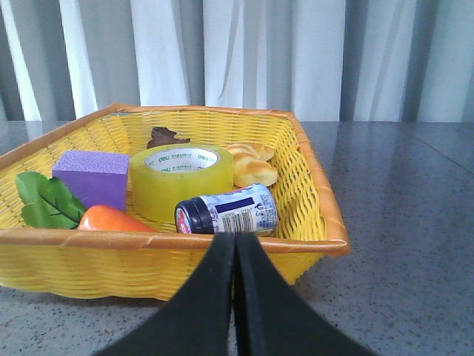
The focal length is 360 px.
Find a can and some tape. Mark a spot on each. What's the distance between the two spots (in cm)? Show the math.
Can: at (244, 209), depth ≈ 29.3 cm
Tape: at (170, 174), depth ≈ 34.7 cm
Gap in the image plane ≈ 7.4 cm
Depth gap = 34.7 − 29.3 = 5.4 cm
Straight-line distance = √(gap in the image plane² + depth gap²) = √(7.4² + 5.4²) = 9.2 cm
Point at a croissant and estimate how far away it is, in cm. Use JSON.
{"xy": [252, 168], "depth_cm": 41.8}
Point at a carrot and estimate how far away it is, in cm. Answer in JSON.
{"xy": [107, 218], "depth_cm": 27.8}
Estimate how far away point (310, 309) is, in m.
0.07
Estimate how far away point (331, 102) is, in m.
0.74
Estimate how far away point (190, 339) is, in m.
0.06
